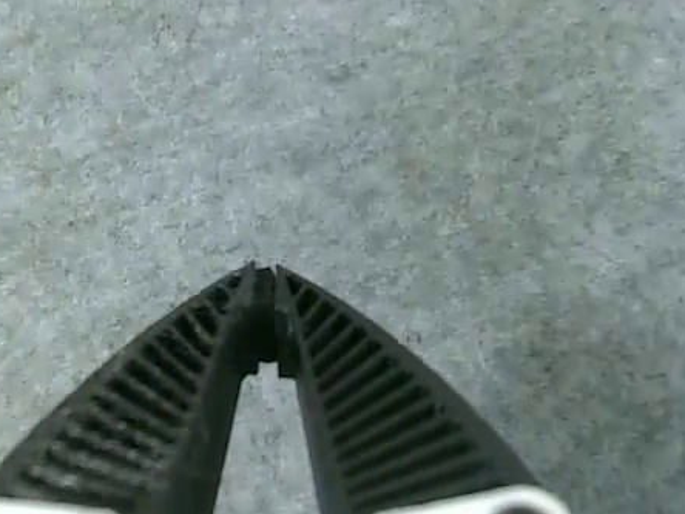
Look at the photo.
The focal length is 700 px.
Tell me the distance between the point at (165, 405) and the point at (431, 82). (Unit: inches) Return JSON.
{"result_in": 5.8}
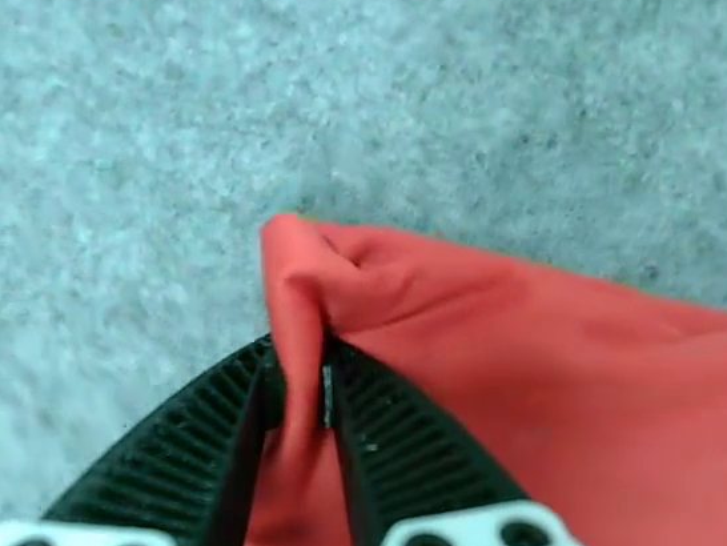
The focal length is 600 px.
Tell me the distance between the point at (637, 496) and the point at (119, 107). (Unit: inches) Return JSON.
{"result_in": 5.5}
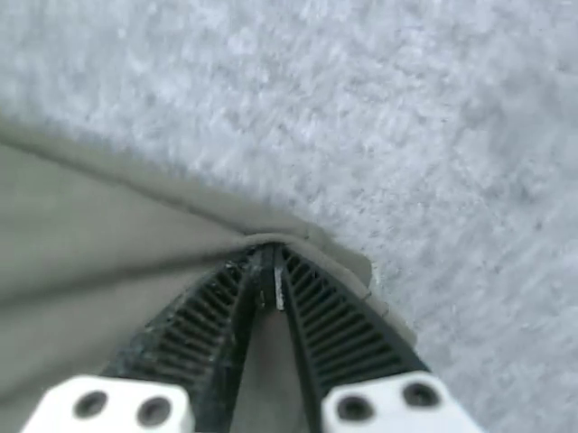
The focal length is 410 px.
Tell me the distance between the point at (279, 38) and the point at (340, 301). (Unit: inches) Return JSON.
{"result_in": 3.2}
